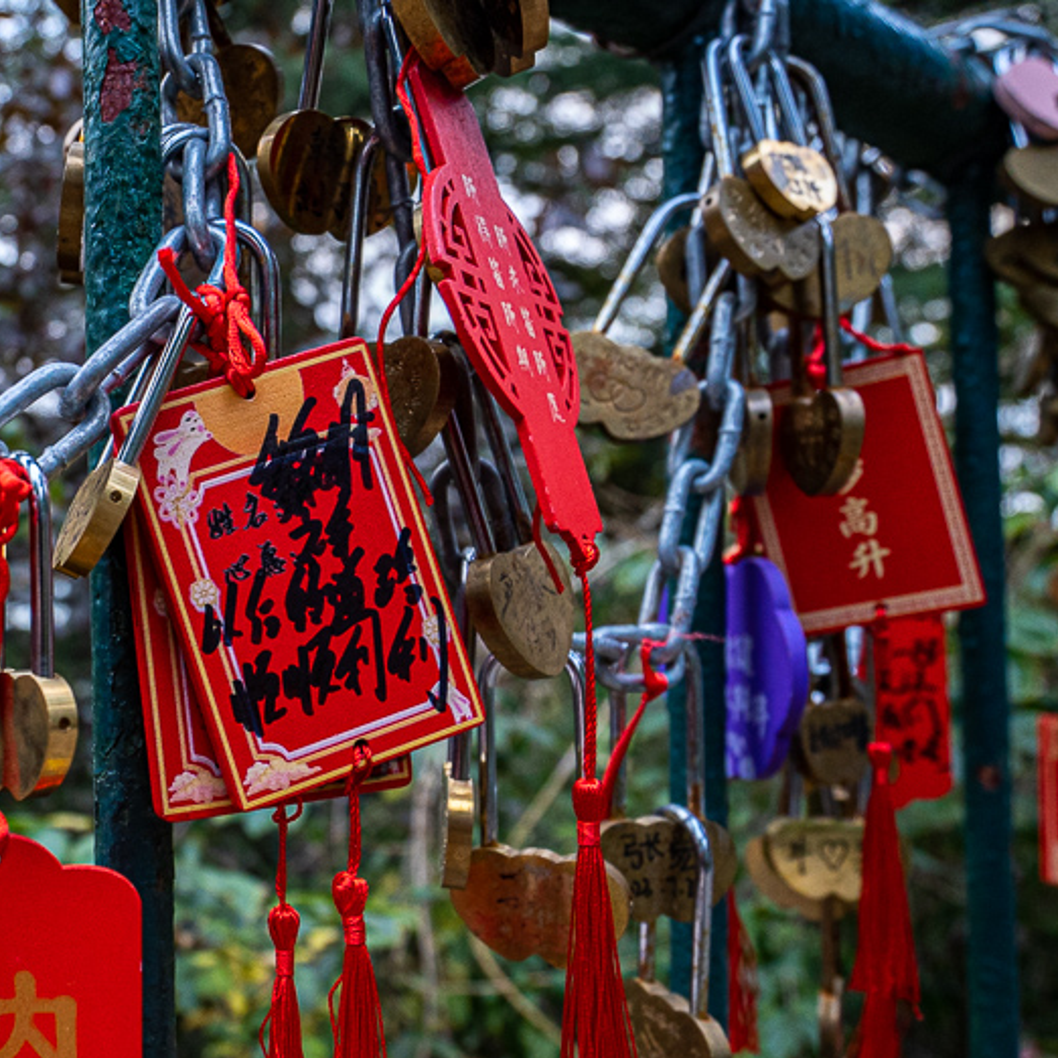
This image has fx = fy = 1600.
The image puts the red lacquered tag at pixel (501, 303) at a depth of 33.9 cm.
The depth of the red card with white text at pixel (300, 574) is 31.7 cm.
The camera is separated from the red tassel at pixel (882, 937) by 47.7 cm.
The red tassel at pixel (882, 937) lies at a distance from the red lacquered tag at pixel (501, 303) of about 25.1 cm.
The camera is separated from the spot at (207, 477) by 31.5 cm.
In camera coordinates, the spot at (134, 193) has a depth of 33.8 cm.
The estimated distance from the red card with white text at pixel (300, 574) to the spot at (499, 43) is 12.8 cm.
